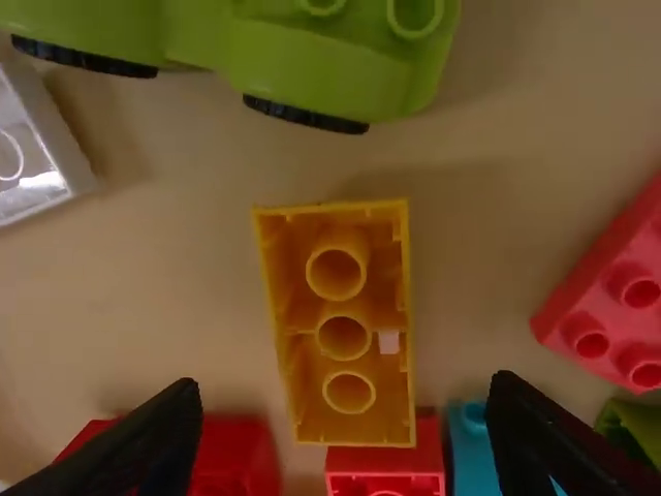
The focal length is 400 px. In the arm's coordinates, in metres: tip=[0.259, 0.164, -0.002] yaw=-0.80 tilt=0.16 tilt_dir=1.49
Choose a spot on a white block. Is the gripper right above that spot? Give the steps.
White block: pixel (36, 155)
Spot straight below the gripper: (344, 381)
Offset right in the image ~ -0.082 m
Offset up in the image ~ 0.053 m
Image right, in the arm's axes = (cos(yaw), sin(yaw)) = (cos(-0.80), sin(-0.80)) = (0.697, -0.717)
Image up, in the arm's axes = (-sin(yaw), cos(yaw)) = (0.717, 0.697)
Move = offset right * image right + offset up * image up = -0.082 * (0.697, -0.717) + 0.053 * (0.717, 0.697) = (-0.019, 0.096) m
Goal = tip + move = (0.259, 0.164) + (-0.019, 0.096) = (0.240, 0.260) m
Length of the move = sqrt((-0.019)**2 + 0.096**2) = 0.098 m
Lined up (within 0.02 m)? 0.098 >= 0.02, so no
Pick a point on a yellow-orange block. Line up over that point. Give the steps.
Yellow-orange block: pixel (343, 323)
Spot straight below the gripper: (344, 381)
Offset right in the image ~ -0.001 m
Offset up in the image ~ 0.013 m
Image right, in the arm's axes = (cos(yaw), sin(yaw)) = (cos(-0.80), sin(-0.80)) = (0.697, -0.717)
Image up, in the arm's axes = (-sin(yaw), cos(yaw)) = (0.717, 0.697)
Move = offset right * image right + offset up * image up = -0.001 * (0.697, -0.717) + 0.013 * (0.717, 0.697) = (0.009, 0.010) m
Goal = tip + move = (0.259, 0.164) + (0.009, 0.010) = (0.268, 0.174) m
Length of the move = sqrt(0.009**2 + 0.010**2) = 0.013 m
Lined up before moving (within 0.02 m)? 0.013 < 0.02, so yes
